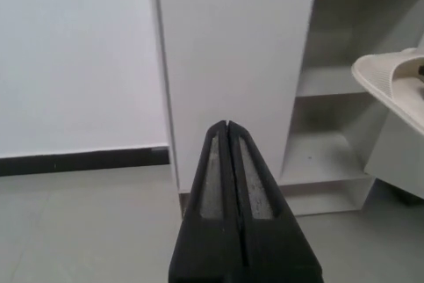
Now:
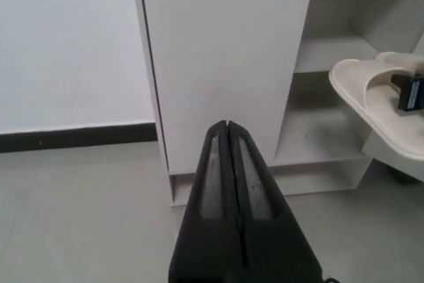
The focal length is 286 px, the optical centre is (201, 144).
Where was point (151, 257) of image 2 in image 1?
[160, 276]
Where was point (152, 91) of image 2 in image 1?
[166, 112]
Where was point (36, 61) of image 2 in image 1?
[57, 88]
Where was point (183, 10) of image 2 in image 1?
[196, 40]
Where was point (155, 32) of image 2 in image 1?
[171, 59]
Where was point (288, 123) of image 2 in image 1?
[292, 145]
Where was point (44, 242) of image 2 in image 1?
[56, 260]
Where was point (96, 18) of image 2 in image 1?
[114, 50]
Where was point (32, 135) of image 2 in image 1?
[48, 158]
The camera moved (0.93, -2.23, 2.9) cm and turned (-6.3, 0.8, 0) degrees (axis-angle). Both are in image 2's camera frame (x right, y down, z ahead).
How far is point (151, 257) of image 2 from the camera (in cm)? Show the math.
In image 1: (160, 276)
Lens distortion: small
With the camera's turn undone = (160, 276) rotated by (6.3, -0.8, 0) degrees = (158, 240)
Shift in y = 240 − 257 = -17 px
Pixels from centre = 240 − 144 = 96 px
Depth = (focal length × move down − pixels from centre × move ahead) ÷ shift = (286 × (-2.23) − 96 × 2.9) ÷ (-17) = (-637.78 − 278.4) ÷ (-17) = -916.18 ÷ (-17) = 53.9 cm
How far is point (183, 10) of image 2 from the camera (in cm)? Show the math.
In image 1: (196, 40)
Lens distortion: small
With the camera's turn undone = (196, 40) rotated by (6.3, -0.8, 0) degrees = (192, 3)
Shift in x = 192 − 183 = 9 px, too small to triangulate
Depth by eye ≈ 32.4 cm
